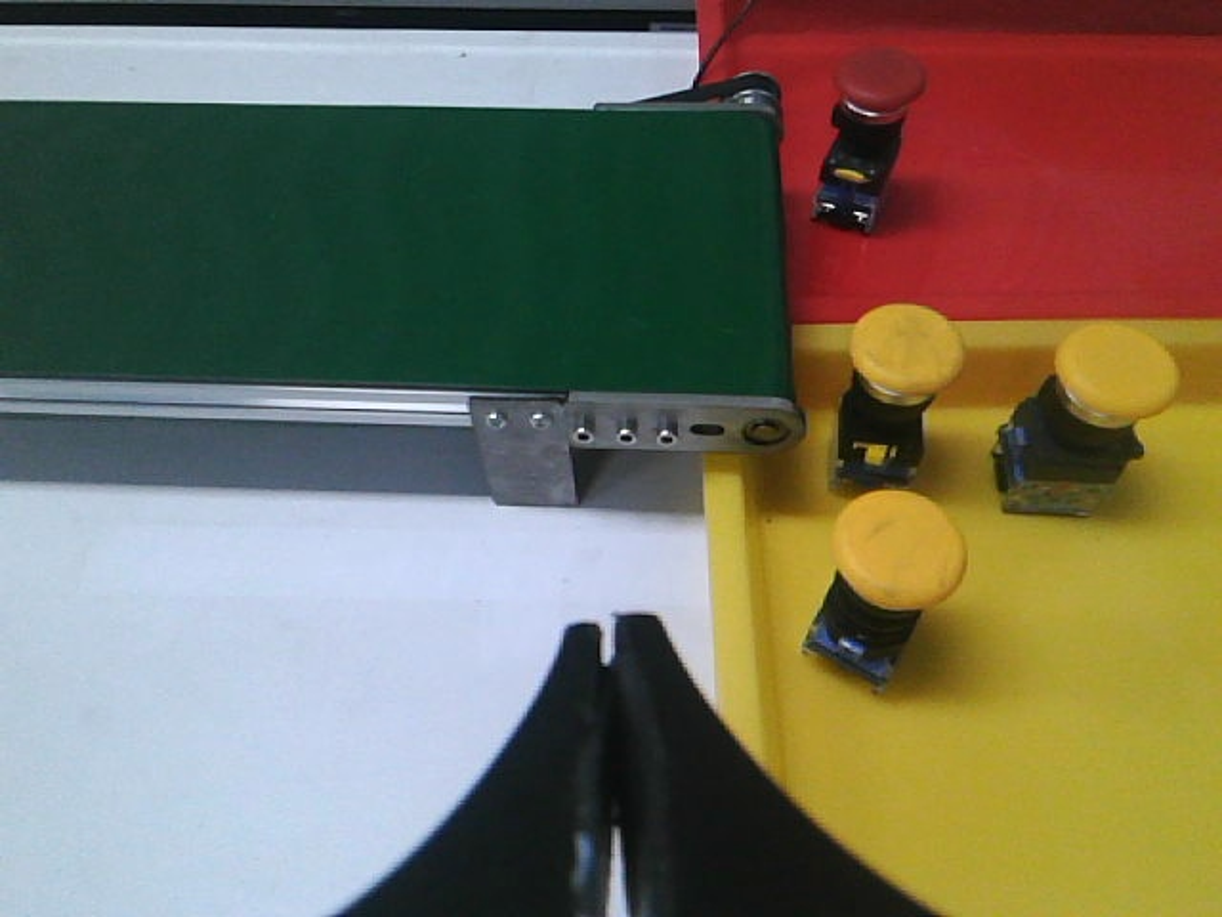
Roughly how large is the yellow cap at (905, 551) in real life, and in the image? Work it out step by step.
True span ≈ 3.7 cm
Edges: (833, 551), (965, 551)
Apparent span = 965 - 833 = 132 px
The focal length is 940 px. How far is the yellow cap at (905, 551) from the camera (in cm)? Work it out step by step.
Depth = focal length * true span / apparent span = 940 * 3.7 / 132 = 26.3 cm
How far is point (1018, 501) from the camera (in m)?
0.35
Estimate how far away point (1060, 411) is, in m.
0.32
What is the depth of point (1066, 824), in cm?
29.9
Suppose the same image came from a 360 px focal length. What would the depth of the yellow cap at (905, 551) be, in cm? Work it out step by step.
Depth = focal length * true span / apparent span = 360 * 3.7 / 132 = 10.1 cm
